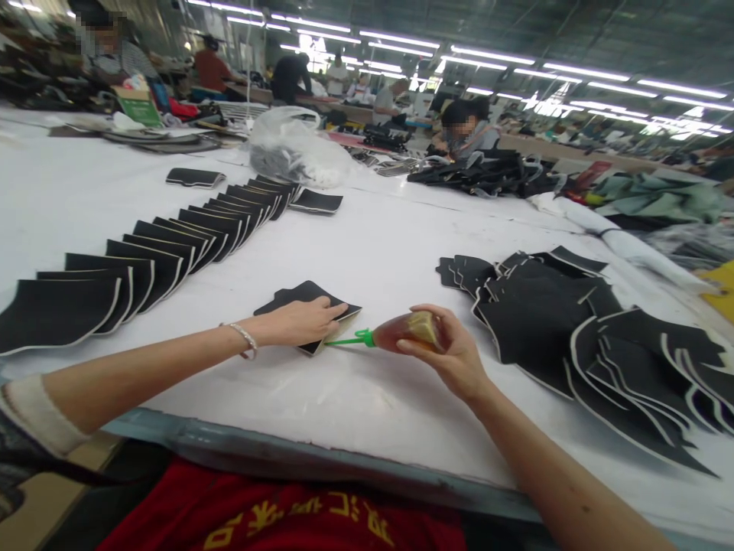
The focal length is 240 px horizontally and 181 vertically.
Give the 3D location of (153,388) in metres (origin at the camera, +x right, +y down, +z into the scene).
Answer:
(-0.185, 0.130, 0.185)

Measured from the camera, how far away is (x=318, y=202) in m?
0.663

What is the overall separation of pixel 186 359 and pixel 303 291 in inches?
8.18

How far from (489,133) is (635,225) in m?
1.144

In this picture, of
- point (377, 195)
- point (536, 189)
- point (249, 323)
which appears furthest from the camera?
point (536, 189)

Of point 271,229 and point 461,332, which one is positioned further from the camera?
point 271,229

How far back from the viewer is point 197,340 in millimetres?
201

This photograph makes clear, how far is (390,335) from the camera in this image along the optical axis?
0.275 meters

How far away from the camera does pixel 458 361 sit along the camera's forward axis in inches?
10.20

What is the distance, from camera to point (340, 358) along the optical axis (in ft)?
1.051

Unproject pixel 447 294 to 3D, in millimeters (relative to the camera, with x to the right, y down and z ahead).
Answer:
(155, 50, 484)

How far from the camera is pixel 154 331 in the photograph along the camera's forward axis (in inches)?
11.18

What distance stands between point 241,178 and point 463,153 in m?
1.631

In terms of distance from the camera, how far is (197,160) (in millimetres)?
790

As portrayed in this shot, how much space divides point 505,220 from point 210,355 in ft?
3.295

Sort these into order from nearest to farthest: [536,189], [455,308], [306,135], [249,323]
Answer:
1. [249,323]
2. [455,308]
3. [306,135]
4. [536,189]

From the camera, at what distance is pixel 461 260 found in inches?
22.36

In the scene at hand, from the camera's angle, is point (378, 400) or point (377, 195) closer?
point (378, 400)

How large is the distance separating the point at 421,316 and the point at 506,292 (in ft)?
0.785

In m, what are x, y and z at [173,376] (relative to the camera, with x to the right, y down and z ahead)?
(-0.168, 0.118, 0.189)

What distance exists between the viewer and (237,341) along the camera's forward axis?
21.3 centimetres

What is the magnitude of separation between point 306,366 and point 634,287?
2.841ft

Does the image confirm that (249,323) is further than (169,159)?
No
